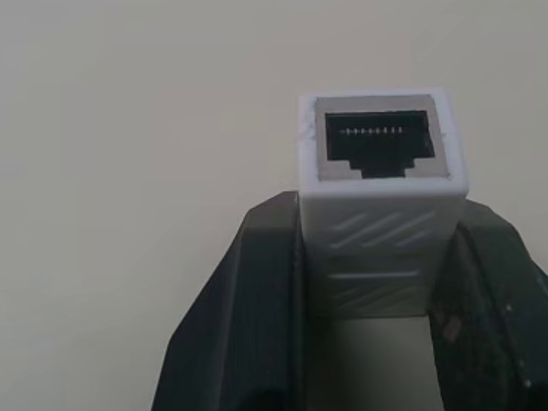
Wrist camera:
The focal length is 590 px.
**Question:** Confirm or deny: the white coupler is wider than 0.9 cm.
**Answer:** Yes

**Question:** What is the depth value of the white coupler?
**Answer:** 7 cm

